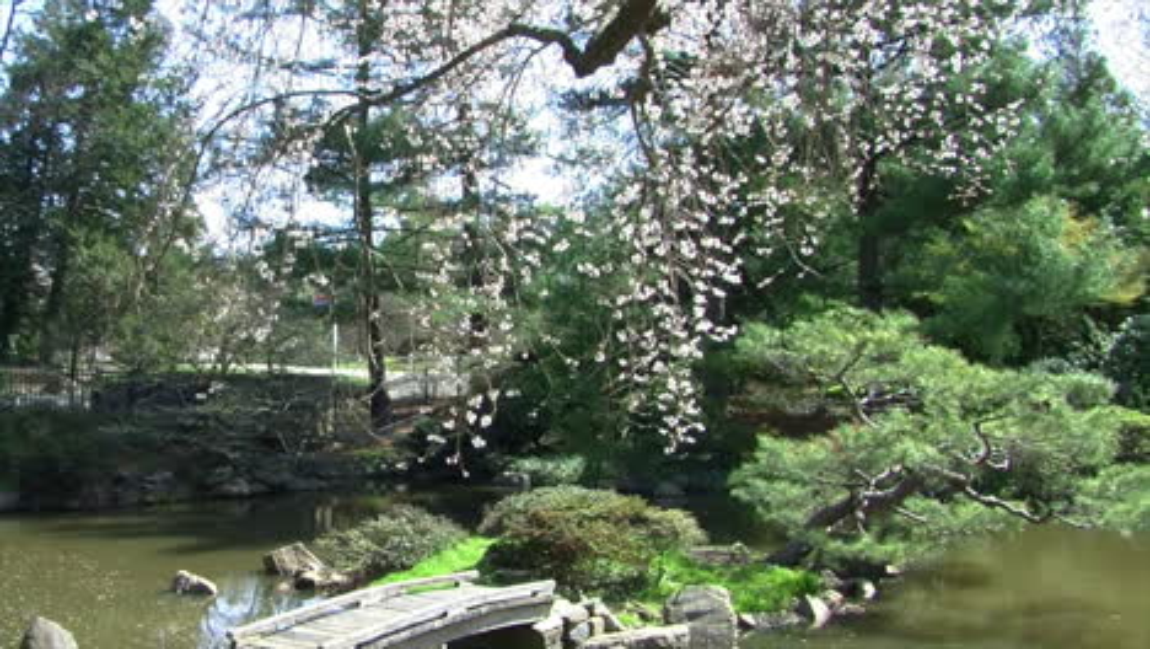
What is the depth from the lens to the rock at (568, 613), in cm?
846.1
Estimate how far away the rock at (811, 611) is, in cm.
924.2
